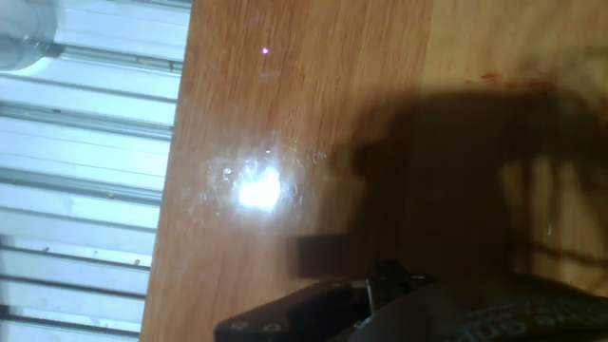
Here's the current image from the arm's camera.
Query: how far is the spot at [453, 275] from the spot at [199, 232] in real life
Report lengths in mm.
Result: 177
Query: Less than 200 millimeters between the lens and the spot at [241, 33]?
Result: Nope
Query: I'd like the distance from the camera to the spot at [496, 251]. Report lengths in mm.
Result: 298
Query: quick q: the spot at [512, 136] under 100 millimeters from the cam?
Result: Nope
